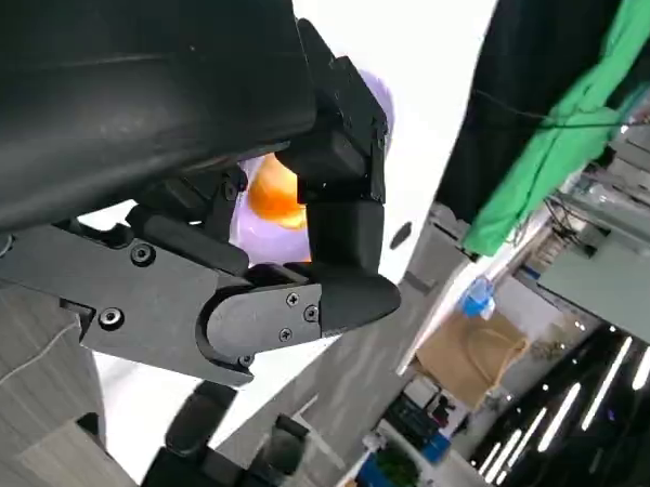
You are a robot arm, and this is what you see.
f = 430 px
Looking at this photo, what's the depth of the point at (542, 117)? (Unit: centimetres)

Around 70.7 cm.

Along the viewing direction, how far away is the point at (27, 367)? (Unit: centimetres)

115.8 cm.

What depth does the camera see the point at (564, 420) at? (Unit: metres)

Approximately 5.004 m.

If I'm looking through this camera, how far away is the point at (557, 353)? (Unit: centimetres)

Looks like 572.9 cm.

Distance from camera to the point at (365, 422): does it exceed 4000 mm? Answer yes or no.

yes

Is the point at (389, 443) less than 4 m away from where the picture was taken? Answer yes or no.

no

